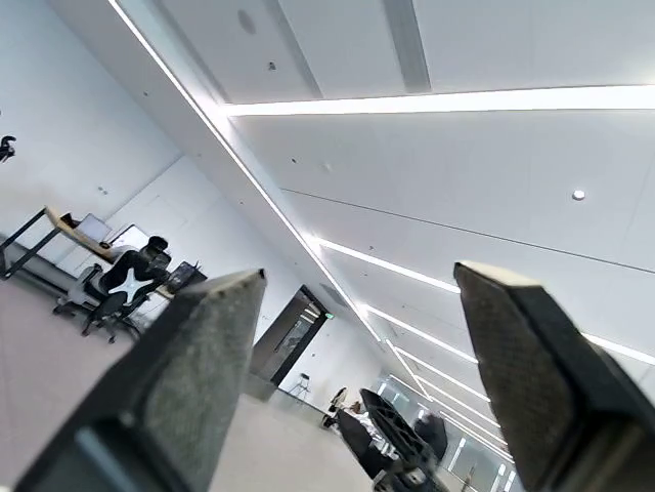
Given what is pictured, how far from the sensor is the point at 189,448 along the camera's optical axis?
0.202ft

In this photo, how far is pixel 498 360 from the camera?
0.071 metres

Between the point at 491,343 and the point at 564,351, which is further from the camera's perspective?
the point at 491,343

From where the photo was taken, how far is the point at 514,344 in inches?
2.55

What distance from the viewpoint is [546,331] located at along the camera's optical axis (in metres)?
0.058

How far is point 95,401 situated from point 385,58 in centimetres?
205.3

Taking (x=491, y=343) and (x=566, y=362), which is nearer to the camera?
(x=566, y=362)

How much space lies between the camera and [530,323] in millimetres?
60

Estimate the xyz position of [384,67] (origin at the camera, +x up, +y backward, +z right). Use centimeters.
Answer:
(110.9, -177.0, 21.4)

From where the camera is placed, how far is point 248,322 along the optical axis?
0.087 meters

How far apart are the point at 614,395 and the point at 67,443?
8.0 cm

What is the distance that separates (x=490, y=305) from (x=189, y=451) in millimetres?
72

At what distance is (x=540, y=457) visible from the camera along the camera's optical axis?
0.056 meters

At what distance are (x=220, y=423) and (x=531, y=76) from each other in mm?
1868

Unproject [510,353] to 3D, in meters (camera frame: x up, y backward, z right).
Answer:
(-0.019, -0.066, 0.035)

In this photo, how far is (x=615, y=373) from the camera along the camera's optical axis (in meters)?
0.050

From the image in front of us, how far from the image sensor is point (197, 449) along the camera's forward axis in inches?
2.50

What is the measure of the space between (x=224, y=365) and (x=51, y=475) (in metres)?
0.035

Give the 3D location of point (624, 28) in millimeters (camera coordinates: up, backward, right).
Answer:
(895, -1137, 1064)

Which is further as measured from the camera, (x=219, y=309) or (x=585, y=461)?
(x=219, y=309)
